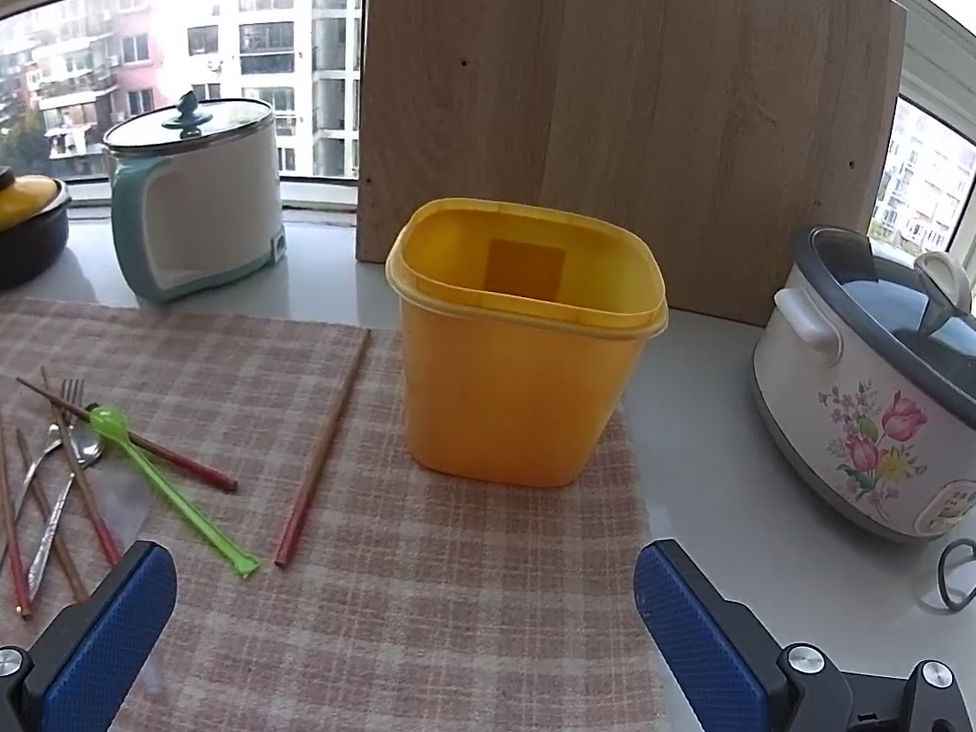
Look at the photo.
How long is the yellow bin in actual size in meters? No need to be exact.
0.17 m

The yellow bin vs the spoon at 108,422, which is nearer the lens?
the yellow bin

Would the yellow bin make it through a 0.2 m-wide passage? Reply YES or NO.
YES

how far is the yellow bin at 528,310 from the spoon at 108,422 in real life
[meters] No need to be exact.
0.28 m

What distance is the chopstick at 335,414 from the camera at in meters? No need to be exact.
0.37 m

